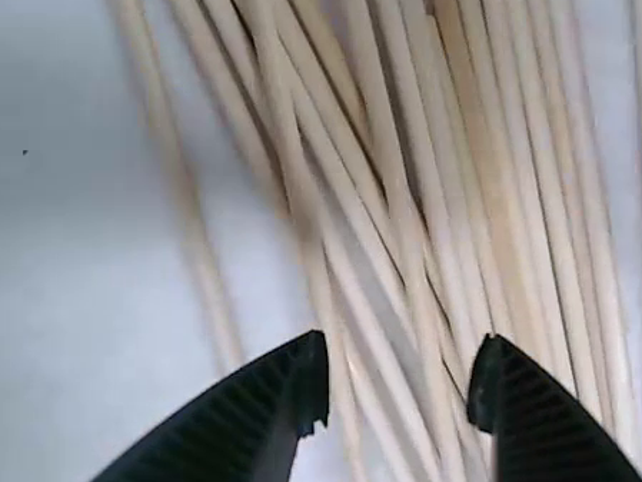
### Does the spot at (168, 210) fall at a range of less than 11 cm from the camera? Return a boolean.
false

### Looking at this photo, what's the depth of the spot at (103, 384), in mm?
Maybe 155 mm.

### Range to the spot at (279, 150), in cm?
The depth is 15.7 cm.

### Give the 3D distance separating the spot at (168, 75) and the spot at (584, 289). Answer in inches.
Just about 4.8 in.

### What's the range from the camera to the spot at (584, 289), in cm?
The depth is 17.6 cm.

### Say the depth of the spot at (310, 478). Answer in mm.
Depth: 168 mm.

